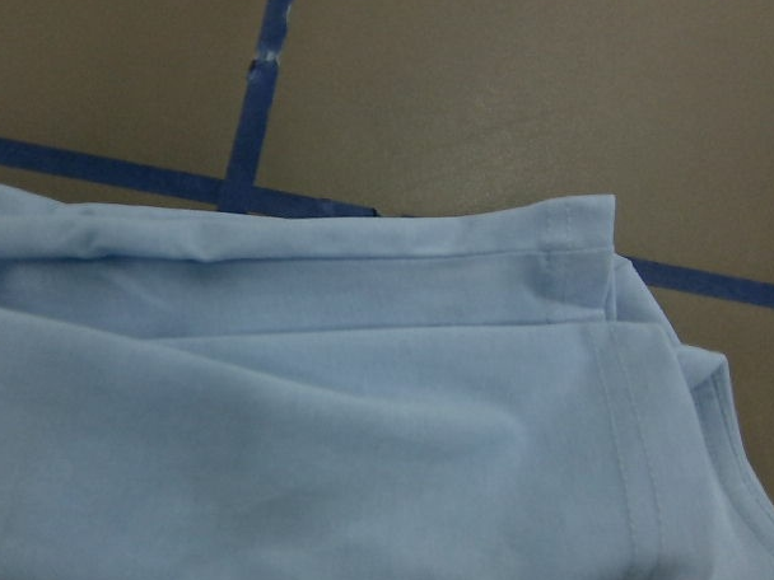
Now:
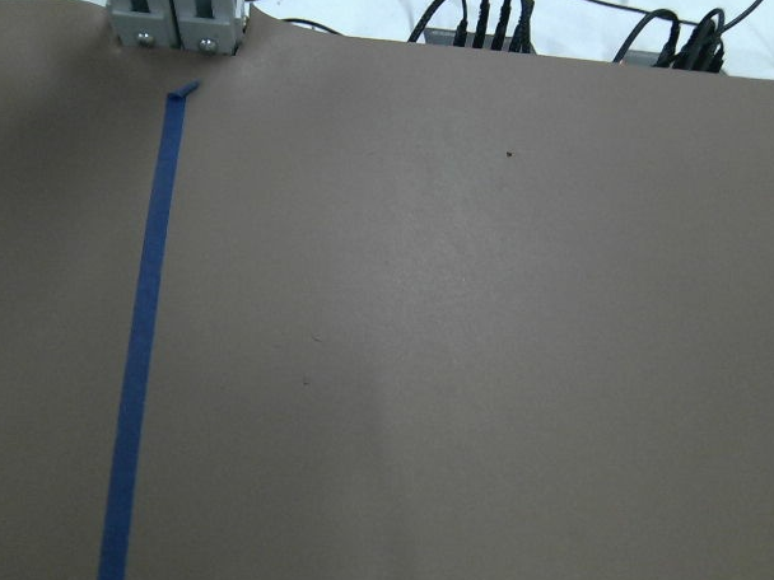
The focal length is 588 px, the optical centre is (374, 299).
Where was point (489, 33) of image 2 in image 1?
out of view
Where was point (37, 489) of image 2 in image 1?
out of view
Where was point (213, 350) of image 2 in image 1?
out of view
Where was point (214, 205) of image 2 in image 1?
out of view
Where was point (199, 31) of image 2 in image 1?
out of view
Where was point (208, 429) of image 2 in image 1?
out of view
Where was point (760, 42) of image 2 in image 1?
out of view
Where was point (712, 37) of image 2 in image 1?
out of view
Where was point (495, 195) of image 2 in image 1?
out of view
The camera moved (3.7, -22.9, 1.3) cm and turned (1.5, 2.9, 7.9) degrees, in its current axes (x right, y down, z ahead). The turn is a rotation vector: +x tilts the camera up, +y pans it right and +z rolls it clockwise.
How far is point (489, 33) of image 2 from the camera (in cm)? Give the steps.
Match in image 1: out of view, so can't triangulate
Estimated depth ≈ 47.6 cm
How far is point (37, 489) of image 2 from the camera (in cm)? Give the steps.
Match in image 1: out of view, so can't triangulate
Estimated depth ≈ 23.7 cm
